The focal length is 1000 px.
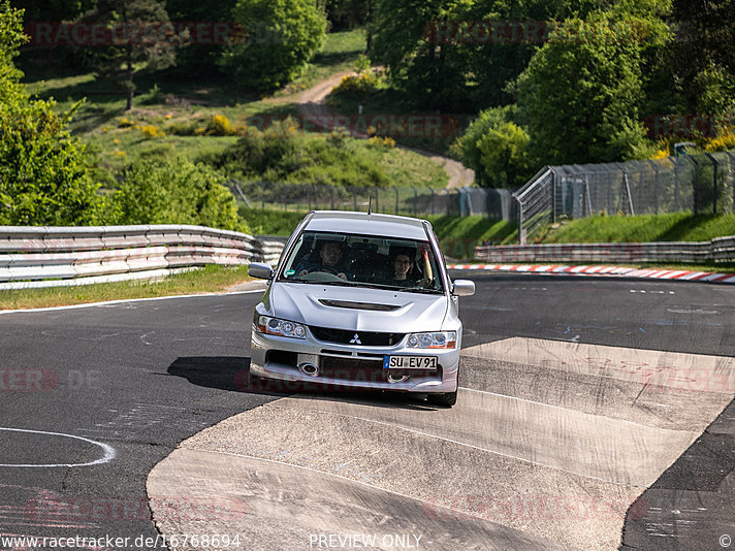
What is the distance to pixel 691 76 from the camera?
3430cm

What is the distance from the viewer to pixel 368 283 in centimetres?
917

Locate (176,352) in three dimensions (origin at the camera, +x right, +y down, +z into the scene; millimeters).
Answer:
(-2037, 818, 10613)

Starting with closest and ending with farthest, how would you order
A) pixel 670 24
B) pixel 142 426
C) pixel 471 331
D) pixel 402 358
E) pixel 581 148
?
pixel 142 426, pixel 402 358, pixel 471 331, pixel 670 24, pixel 581 148

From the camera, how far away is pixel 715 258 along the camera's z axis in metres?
32.9

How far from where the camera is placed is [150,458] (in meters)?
6.09

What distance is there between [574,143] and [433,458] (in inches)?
2246

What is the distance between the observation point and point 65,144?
2314cm

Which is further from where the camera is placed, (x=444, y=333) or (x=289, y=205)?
(x=289, y=205)

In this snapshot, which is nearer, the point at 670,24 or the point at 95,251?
the point at 95,251

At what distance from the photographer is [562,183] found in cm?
4949

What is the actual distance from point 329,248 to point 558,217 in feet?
138

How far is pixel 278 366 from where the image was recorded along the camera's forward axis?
829cm

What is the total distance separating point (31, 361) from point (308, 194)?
204 feet

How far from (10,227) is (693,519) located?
1298cm

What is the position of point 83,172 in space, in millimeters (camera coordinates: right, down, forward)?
(-6657, -2404, 23346)

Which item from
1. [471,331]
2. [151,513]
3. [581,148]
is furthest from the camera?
[581,148]

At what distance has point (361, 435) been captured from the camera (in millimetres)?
7156

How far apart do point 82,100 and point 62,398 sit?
19571 mm

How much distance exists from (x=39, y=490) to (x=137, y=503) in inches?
21.0

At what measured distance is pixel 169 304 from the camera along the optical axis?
16275mm

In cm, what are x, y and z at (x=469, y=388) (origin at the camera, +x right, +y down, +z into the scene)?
(98, 109, 962)

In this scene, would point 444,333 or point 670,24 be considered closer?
point 444,333
